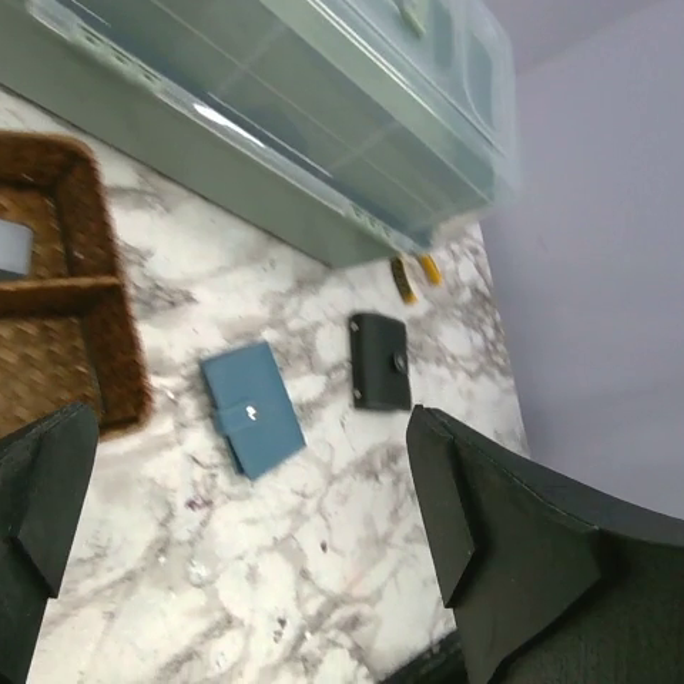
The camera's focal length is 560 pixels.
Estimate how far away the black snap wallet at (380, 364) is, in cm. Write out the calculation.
Real size ≈ 10.4 cm
Edge pixels: (377, 314), (383, 409)
Apparent size = sqrt((383 - 377)^2 + (409 - 314)^2) = 95 px
Distance from the camera = focal length * real size / apparent size = 560 * 10.4 / 95 = 61.3 cm
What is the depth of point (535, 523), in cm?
8.0
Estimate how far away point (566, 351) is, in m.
0.817
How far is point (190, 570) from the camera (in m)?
0.430
